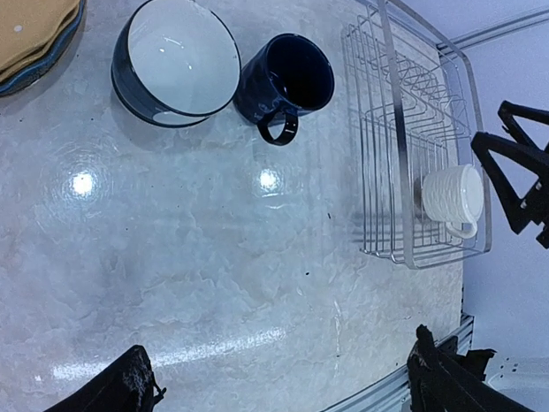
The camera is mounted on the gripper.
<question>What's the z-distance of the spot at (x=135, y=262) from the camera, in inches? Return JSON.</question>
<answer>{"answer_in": 11.1}</answer>
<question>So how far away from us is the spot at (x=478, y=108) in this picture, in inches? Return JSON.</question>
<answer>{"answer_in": 22.1}</answer>
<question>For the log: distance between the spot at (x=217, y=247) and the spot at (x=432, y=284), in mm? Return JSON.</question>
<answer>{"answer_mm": 460}</answer>
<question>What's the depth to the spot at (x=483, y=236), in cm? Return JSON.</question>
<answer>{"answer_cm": 65.3}</answer>
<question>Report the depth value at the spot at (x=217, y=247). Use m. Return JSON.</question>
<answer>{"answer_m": 0.330}</answer>
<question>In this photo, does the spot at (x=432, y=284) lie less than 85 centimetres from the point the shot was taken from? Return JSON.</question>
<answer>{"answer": true}</answer>
